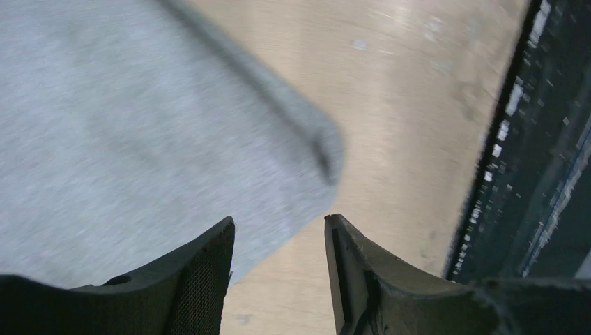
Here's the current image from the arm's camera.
[INFO] the spot at pixel [182, 28] or the spot at pixel [19, 135] in front: spot at pixel [182, 28]
[INFO] lens-to-spot at pixel [435, 82] distance (inches): 7.5
[INFO] how much farther the spot at pixel [506, 170] is than the spot at pixel [183, 24] (inches): 2.2
[INFO] distance the spot at pixel [19, 135] to the spot at pixel [183, 24] (inches): 5.2
